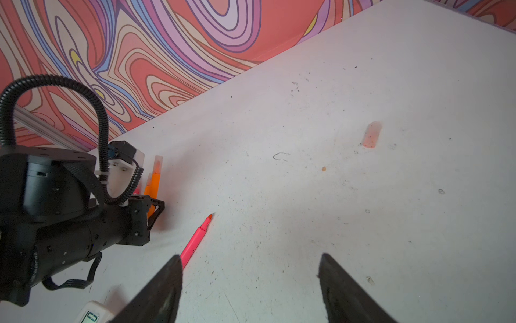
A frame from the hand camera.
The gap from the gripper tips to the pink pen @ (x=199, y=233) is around 0.220 meters.
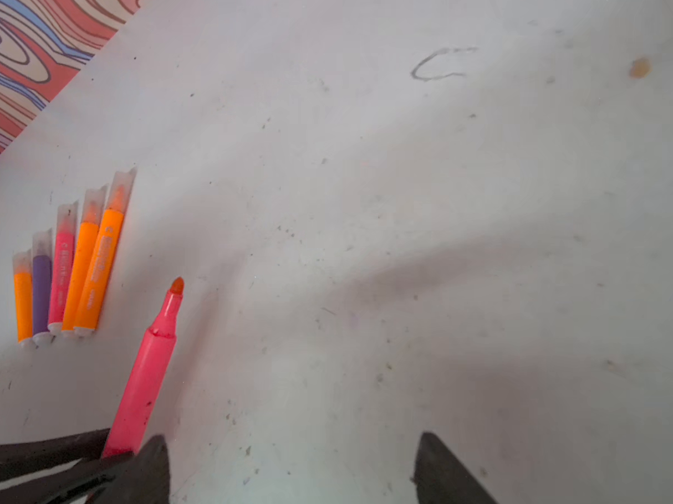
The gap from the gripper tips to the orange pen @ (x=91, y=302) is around 0.252 meters.
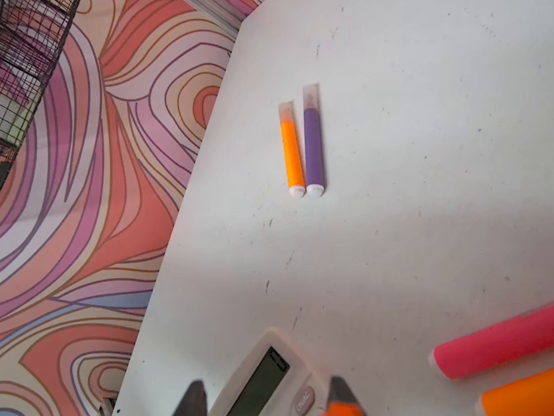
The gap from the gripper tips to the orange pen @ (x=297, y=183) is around 0.263 meters.
